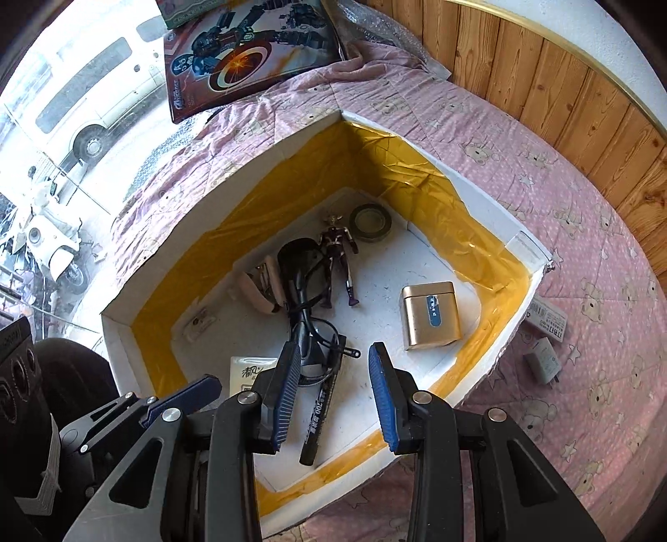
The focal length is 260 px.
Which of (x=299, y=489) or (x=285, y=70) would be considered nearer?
(x=299, y=489)

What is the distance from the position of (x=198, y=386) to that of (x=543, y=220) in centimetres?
42.6

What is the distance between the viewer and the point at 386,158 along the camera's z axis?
0.213 meters

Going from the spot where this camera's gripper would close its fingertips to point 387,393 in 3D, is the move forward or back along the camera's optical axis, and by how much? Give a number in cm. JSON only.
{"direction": "back", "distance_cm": 4.5}

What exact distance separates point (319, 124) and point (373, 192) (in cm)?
10.3

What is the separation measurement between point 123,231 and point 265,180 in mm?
374

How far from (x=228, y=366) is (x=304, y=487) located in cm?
15.0

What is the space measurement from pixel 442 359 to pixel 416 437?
0.600 ft

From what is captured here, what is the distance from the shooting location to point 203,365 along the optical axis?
25.5cm

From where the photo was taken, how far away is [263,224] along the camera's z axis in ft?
0.836

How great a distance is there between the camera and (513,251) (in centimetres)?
15.7

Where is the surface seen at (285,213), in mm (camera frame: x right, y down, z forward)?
(-52, -75, 266)

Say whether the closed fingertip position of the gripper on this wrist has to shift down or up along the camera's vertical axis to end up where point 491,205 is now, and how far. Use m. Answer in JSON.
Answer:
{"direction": "up", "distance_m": 0.091}

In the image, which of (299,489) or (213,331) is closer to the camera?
(299,489)

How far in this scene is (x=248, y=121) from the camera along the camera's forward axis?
0.403 metres

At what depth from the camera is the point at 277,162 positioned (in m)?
0.209

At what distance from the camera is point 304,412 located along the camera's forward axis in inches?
8.93

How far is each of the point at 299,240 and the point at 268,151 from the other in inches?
3.95

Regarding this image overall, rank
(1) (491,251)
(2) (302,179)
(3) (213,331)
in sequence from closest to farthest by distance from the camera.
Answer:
(1) (491,251), (2) (302,179), (3) (213,331)

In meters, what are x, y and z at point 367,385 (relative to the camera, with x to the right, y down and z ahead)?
(0.032, 0.097, 0.229)

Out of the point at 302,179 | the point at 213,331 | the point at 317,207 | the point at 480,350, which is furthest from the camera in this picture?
the point at 317,207

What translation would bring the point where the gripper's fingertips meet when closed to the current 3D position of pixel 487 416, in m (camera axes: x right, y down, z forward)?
(0.049, 0.007, -0.065)

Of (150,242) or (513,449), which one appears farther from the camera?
(150,242)

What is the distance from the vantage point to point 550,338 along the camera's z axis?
0.202 metres

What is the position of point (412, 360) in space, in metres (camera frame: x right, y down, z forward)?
(0.076, 0.074, 0.231)

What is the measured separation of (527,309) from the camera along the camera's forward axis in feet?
0.386

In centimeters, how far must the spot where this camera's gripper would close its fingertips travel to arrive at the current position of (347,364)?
11.8
